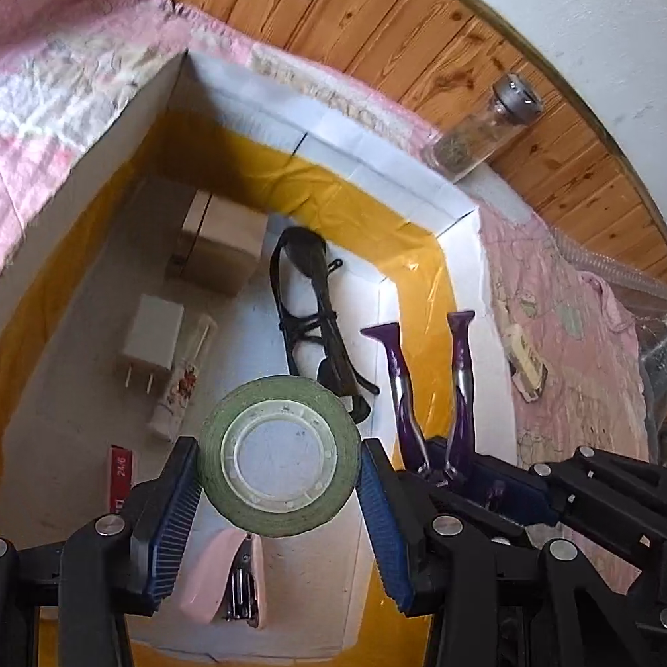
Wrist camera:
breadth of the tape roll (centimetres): 4.6
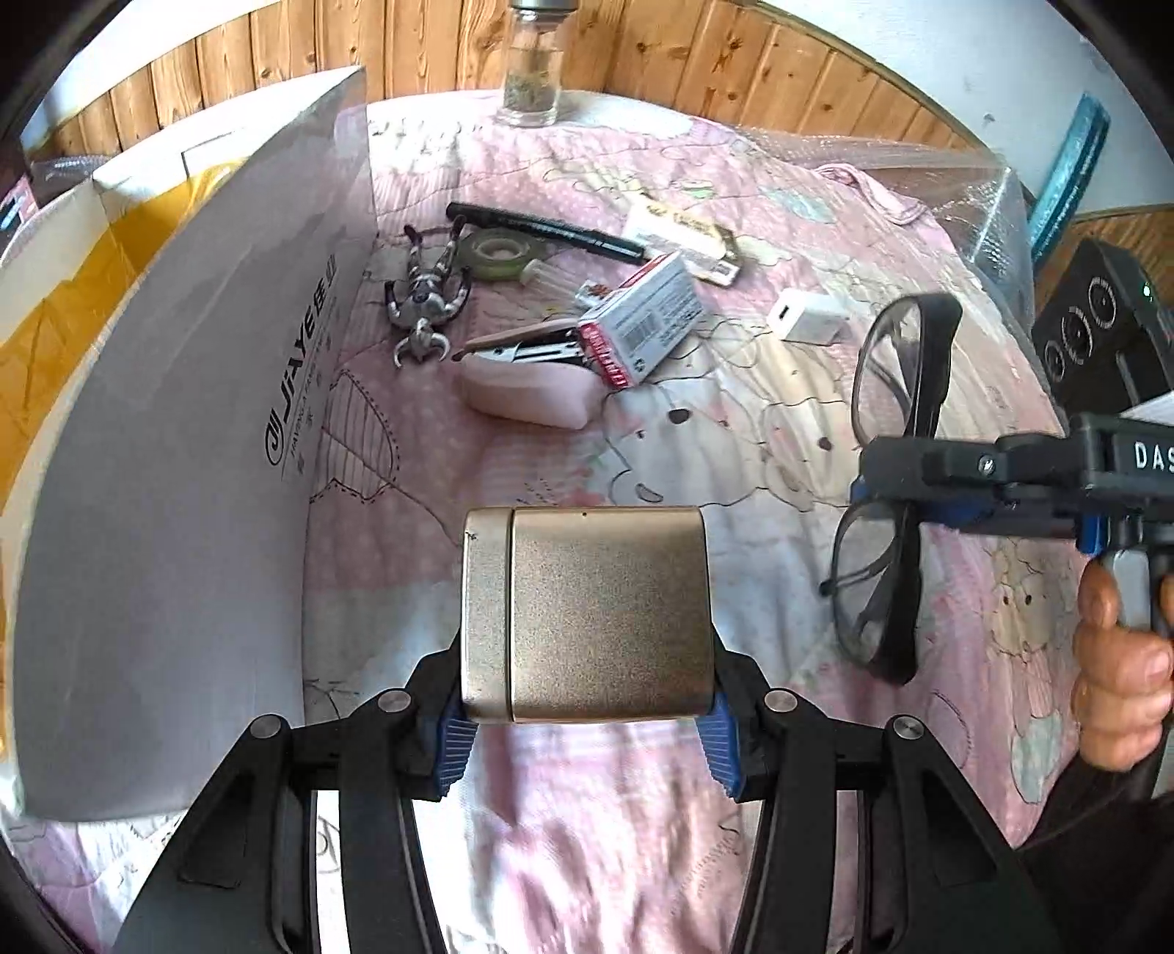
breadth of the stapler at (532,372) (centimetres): 5.5
